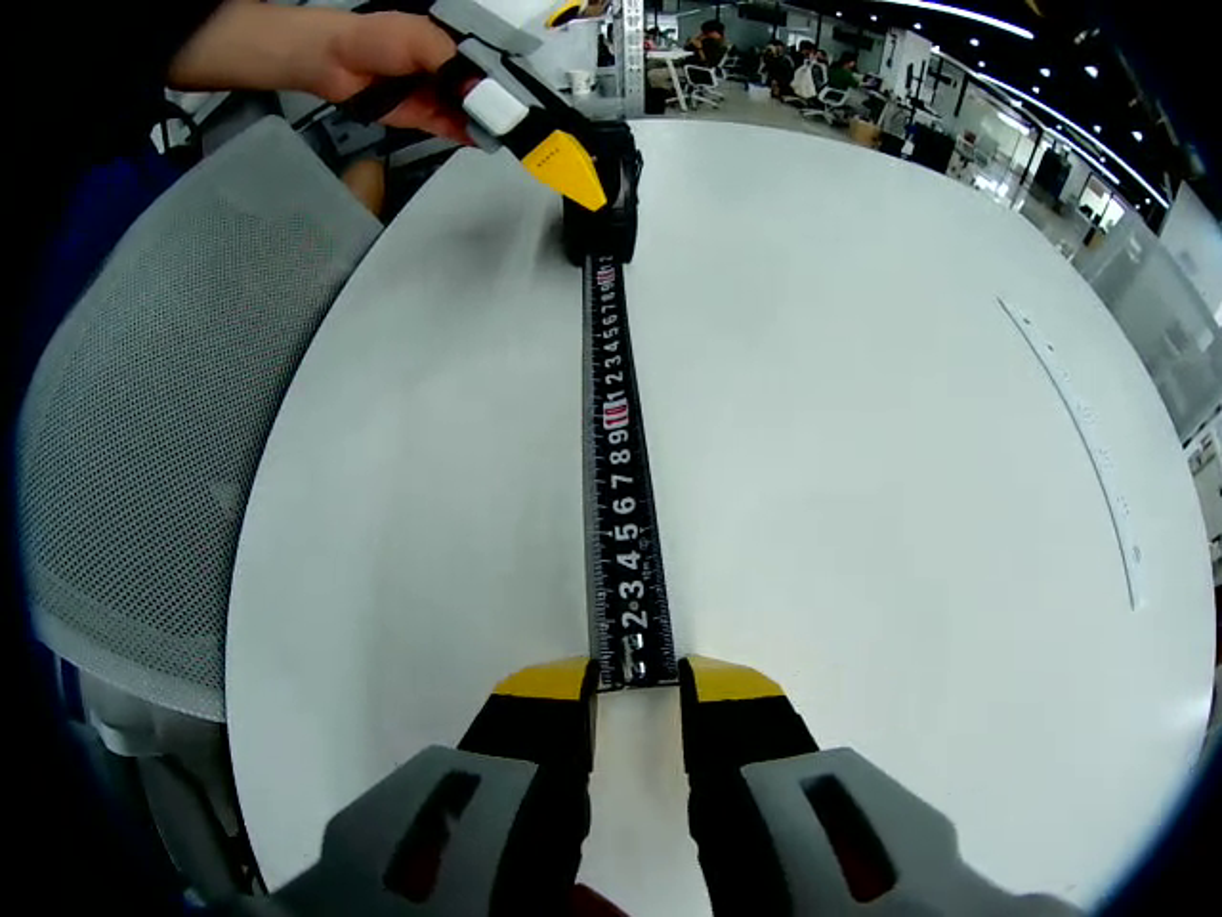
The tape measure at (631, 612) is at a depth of five inches.
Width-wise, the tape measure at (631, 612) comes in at one inch.
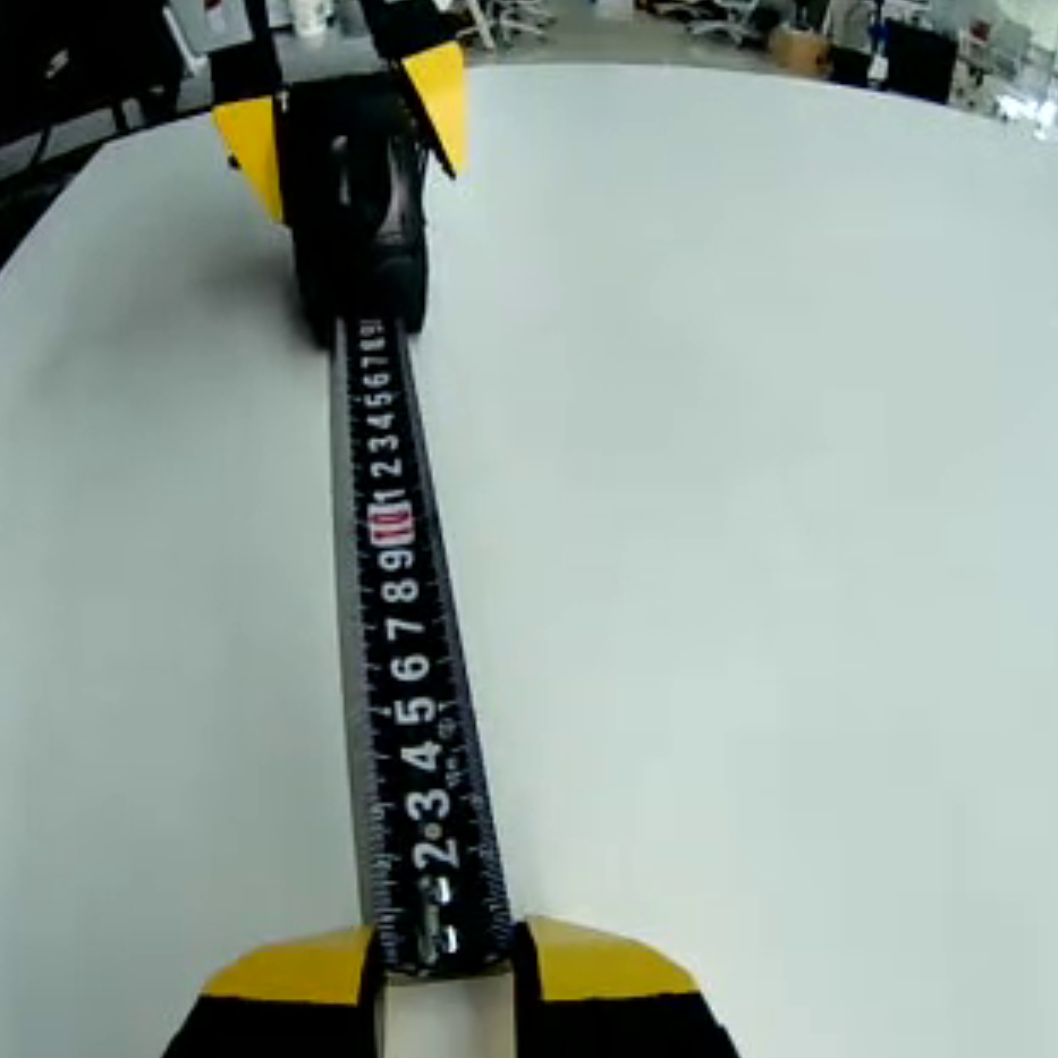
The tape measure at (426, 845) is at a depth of five inches.
